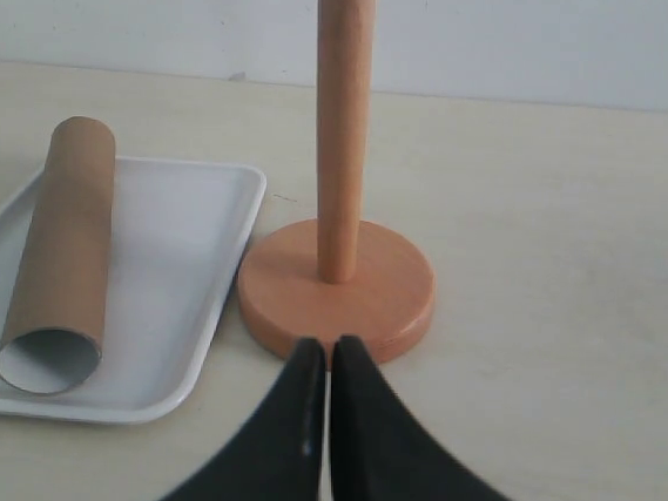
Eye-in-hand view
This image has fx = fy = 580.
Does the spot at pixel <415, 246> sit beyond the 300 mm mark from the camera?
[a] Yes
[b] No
a
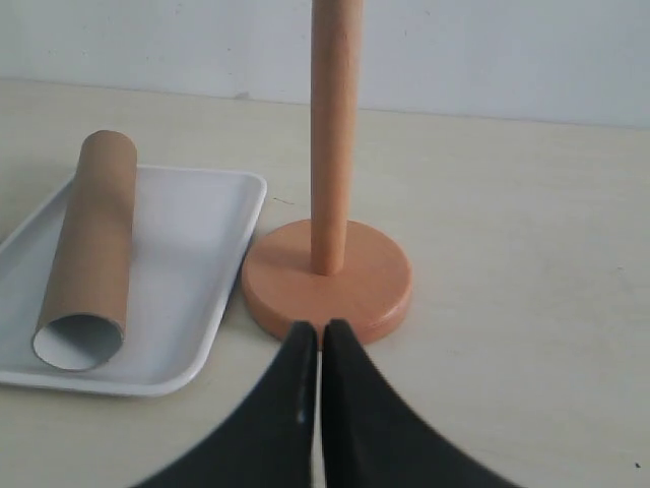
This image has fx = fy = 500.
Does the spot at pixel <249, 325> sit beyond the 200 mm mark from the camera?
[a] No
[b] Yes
b
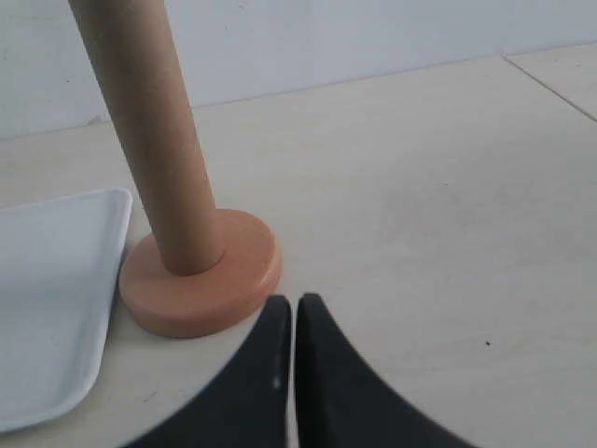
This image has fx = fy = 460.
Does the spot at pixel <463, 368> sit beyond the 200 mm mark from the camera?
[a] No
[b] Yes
b
